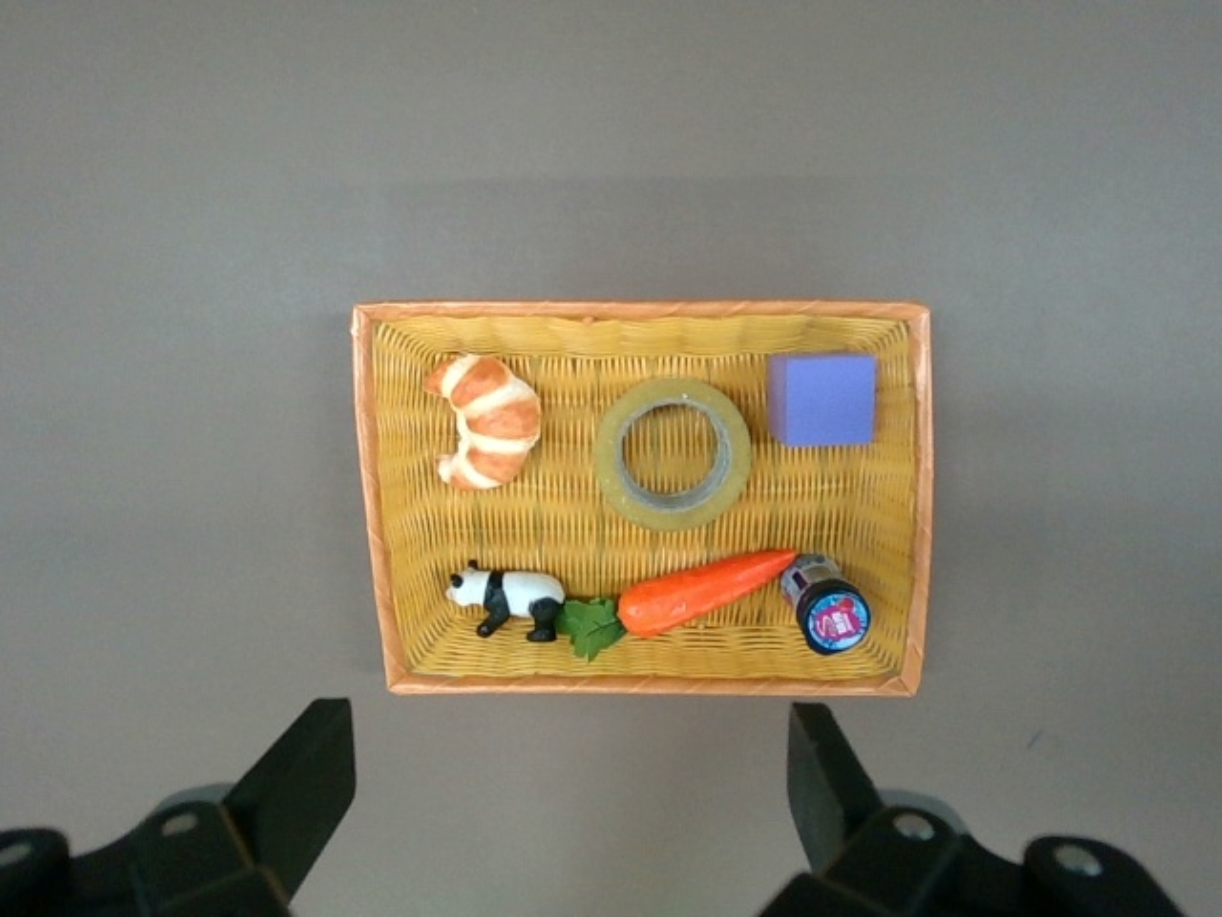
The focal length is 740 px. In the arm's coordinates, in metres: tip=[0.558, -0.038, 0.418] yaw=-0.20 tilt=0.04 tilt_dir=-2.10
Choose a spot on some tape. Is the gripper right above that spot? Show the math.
Tape: at (694, 507)
Spot straight below the gripper: (610, 487)
Gap right in the image ≈ 0.060 m
Gap up in the image ≈ -0.015 m
Image right, in the arm's axes = (cos(yaw), sin(yaw)) = (cos(-0.20), sin(-0.20)) = (0.980, -0.199)
Image up, in the arm's axes = (-sin(yaw), cos(yaw)) = (0.199, 0.980)
Move = gap right * image right + gap up * image up = 0.060 * (0.980, -0.199) + (-0.015) * (0.199, 0.980) = (0.056, -0.027) m
New position = tip + move = (0.558, -0.038) + (0.056, -0.027) = (0.614, -0.065) m
Distance to move = sqrt(0.056^2 + (-0.027)^2) = 0.062 m
Lined up (within 0.02 m)? 0.062 >= 0.02, so no
